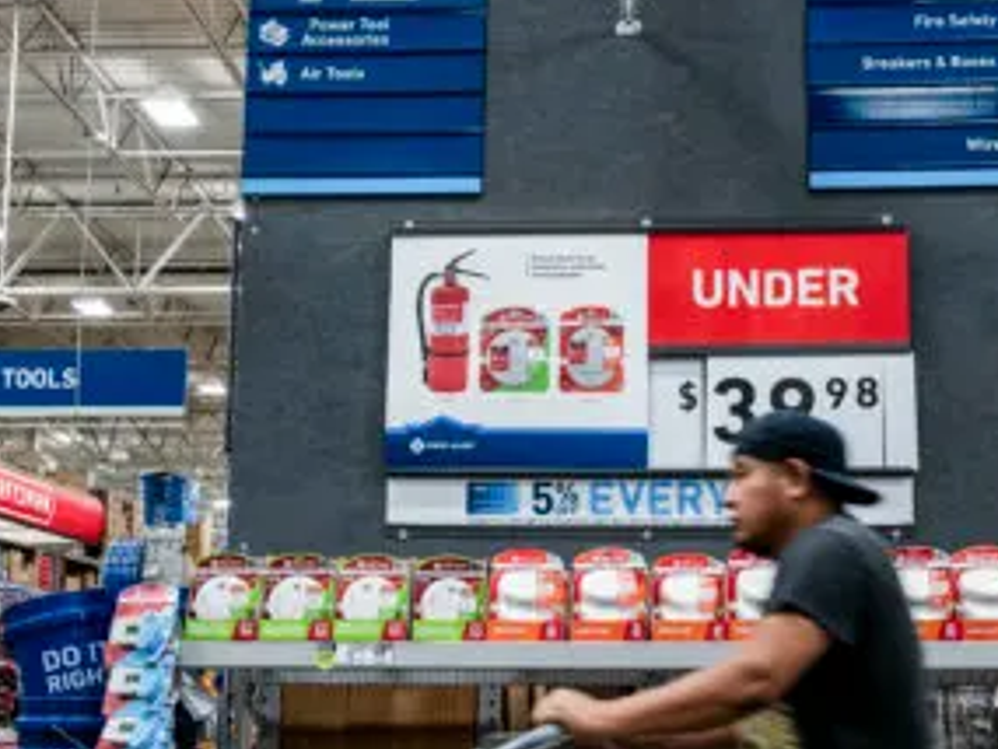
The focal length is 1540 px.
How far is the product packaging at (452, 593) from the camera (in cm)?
331.2
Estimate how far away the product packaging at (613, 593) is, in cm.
328.5
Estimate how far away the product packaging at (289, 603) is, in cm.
331.8
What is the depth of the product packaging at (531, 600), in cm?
330.1
